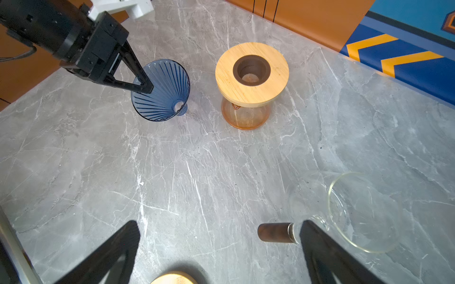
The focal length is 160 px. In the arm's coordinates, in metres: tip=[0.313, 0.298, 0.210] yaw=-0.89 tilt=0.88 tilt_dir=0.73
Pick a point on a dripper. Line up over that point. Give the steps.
Dripper: pixel (251, 71)
Where the gripper would land: (227, 217)
Error right in the image ≈ 0.049 m
Error up in the image ≈ 0.219 m
Image right, in the arm's axes = (cos(yaw), sin(yaw)) = (cos(-0.89), sin(-0.89)) = (0.629, -0.777)
Image up, in the arm's axes = (-sin(yaw), cos(yaw)) = (0.777, 0.629)
Move = error right × image right + error up × image up = 0.049 × (0.629, -0.777) + 0.219 × (0.777, 0.629) = (0.201, 0.100) m
Goal = tip + move = (0.313, 0.298) + (0.201, 0.100) = (0.514, 0.398) m
Length of the move = √(0.201² + 0.100²) = 0.225 m
Lined up to begin with (within 0.02 m)? 0.225 ≥ 0.02, so no
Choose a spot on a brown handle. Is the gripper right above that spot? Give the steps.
Brown handle: pixel (275, 232)
Where the gripper would land: (227, 217)
Error right in the image ≈ 0.063 m
Error up in the image ≈ -0.013 m
Image right, in the arm's axes = (cos(yaw), sin(yaw)) = (cos(-0.89), sin(-0.89)) = (0.629, -0.777)
Image up, in the arm's axes = (-sin(yaw), cos(yaw)) = (0.777, 0.629)
Move = error right × image right + error up × image up = 0.063 × (0.629, -0.777) + (-0.013) × (0.777, 0.629) = (0.030, -0.057) m
Goal = tip + move = (0.313, 0.298) + (0.030, -0.057) = (0.343, 0.241) m
Length of the move = √(0.030² + (-0.057)²) = 0.064 m
Lined up (within 0.02 m)? 0.064 ≥ 0.02, so no
